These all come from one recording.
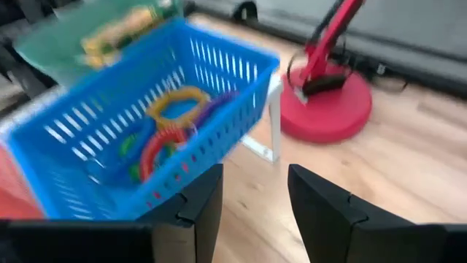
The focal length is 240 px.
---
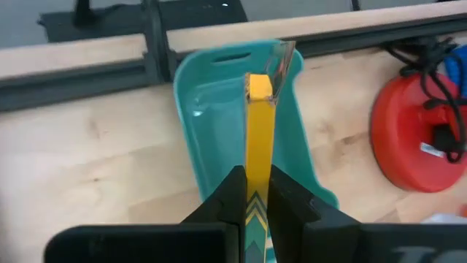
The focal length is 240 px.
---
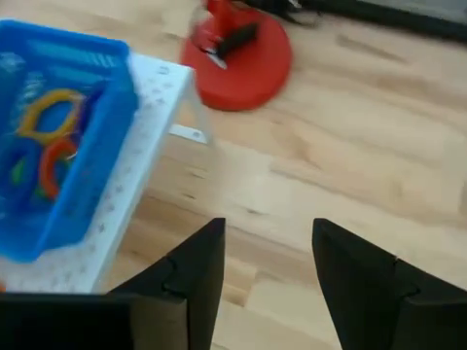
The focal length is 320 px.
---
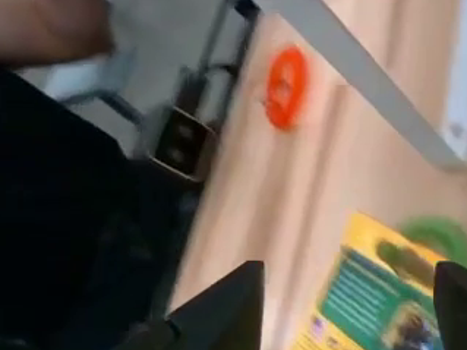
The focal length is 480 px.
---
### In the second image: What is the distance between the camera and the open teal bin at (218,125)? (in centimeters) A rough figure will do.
Roughly 22 cm

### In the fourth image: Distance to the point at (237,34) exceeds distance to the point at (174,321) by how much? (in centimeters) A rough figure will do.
Roughly 34 cm

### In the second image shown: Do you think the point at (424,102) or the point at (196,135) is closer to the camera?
The point at (196,135)

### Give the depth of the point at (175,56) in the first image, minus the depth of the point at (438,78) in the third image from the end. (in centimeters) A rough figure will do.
-4 cm

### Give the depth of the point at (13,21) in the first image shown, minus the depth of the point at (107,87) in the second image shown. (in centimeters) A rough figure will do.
11 cm

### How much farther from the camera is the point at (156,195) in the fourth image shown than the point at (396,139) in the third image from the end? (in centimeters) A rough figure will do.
11 cm

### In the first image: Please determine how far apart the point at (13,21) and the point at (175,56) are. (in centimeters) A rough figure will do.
Roughly 23 cm

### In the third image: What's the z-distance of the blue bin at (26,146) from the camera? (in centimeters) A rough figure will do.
Roughly 26 cm

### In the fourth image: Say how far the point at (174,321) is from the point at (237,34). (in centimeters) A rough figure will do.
Roughly 37 cm

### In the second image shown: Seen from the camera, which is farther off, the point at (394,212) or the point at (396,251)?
The point at (394,212)

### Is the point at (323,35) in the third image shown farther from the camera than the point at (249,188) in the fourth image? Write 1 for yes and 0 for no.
1

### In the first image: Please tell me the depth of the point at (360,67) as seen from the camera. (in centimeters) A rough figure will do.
Roughly 38 cm

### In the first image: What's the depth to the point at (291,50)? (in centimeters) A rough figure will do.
Roughly 47 cm

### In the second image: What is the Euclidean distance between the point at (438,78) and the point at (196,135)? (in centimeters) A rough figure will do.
Roughly 28 cm

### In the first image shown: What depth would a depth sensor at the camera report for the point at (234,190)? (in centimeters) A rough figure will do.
Roughly 31 cm

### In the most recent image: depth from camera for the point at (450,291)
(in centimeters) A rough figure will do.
Roughly 9 cm

